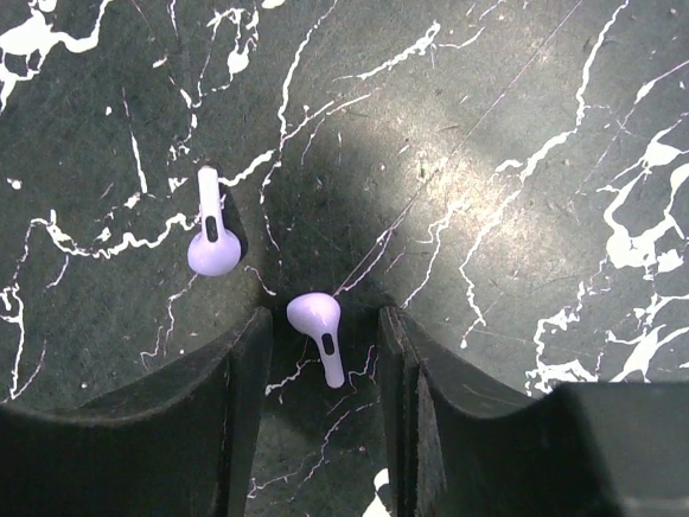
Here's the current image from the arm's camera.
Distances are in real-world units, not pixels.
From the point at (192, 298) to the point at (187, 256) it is seventeen millimetres.
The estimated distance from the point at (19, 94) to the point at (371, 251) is one hundred twenty millimetres.
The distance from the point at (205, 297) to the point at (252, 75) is seventy-one millimetres.
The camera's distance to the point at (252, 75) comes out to one hundred forty-one millimetres.
